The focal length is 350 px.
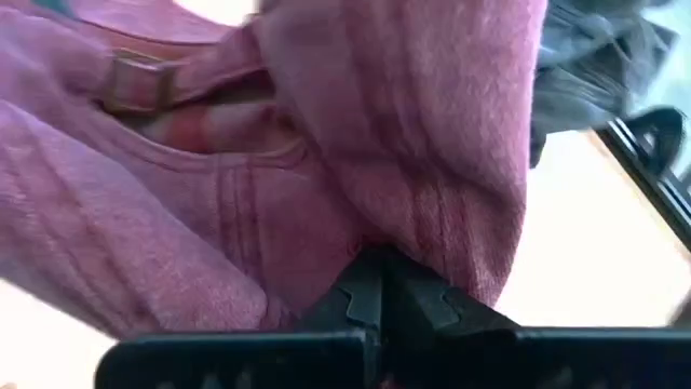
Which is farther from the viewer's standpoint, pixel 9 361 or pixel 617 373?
pixel 9 361

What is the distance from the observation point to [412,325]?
6.9cm

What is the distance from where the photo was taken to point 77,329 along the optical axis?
0.813 ft

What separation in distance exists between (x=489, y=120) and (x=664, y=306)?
0.475 metres

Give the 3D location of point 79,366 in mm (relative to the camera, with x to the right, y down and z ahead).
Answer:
(-192, 122, 245)

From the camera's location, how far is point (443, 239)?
0.103 metres

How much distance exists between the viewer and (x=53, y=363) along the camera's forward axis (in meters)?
0.242

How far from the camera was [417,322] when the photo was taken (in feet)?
0.219

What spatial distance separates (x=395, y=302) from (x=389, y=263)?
1.0cm

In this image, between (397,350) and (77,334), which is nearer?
(397,350)

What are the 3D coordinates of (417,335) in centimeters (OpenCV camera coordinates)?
(1.3, 2.7, 6.7)

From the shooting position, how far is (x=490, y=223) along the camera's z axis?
99 mm

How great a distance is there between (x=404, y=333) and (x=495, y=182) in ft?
0.154

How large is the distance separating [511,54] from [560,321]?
358 mm

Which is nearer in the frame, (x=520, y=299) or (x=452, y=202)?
(x=452, y=202)

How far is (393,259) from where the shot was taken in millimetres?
89

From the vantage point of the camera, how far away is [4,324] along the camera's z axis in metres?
0.240

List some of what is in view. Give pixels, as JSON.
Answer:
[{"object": "strap buckle", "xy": [137, 79]}]
